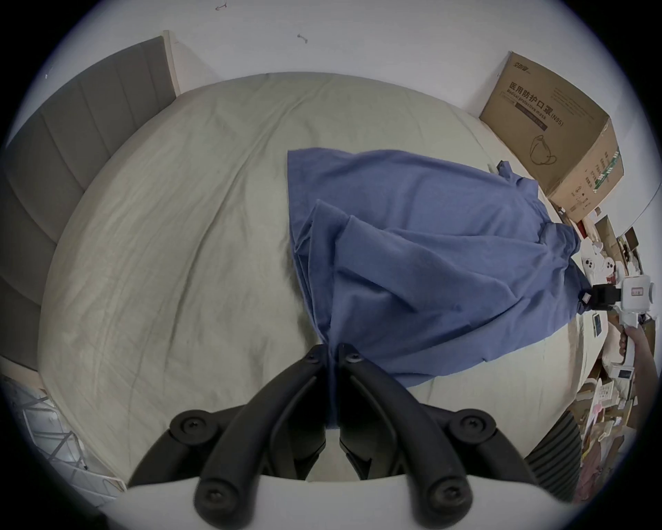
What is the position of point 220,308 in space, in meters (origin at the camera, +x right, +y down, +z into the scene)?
(-0.093, 0.036, 0.146)

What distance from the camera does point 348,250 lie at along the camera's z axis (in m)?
0.155

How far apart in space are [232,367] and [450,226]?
0.272 metres

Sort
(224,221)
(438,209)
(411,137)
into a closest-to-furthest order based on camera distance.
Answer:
(224,221)
(438,209)
(411,137)

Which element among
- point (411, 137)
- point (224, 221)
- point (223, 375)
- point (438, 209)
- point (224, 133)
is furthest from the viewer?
point (411, 137)

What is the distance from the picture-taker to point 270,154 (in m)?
0.233

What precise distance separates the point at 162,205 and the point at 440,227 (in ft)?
1.152

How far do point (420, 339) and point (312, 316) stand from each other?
0.302ft

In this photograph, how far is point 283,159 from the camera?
22.9 cm

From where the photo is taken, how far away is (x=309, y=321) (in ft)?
0.494

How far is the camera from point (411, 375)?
138 millimetres

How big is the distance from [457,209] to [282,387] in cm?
28.0

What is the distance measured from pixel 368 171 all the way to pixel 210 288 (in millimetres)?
223

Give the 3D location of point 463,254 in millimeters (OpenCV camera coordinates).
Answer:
(153, -13, 195)

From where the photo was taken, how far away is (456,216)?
0.221 m

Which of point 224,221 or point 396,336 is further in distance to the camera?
point 224,221

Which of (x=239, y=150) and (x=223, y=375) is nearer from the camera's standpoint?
(x=223, y=375)

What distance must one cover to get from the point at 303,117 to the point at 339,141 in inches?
4.39

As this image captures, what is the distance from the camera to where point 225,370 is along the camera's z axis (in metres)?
0.126

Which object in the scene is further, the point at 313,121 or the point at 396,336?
the point at 313,121

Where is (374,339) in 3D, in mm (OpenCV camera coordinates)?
(33, 56, 141)

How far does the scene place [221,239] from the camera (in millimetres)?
172

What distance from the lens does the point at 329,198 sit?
20.4 cm
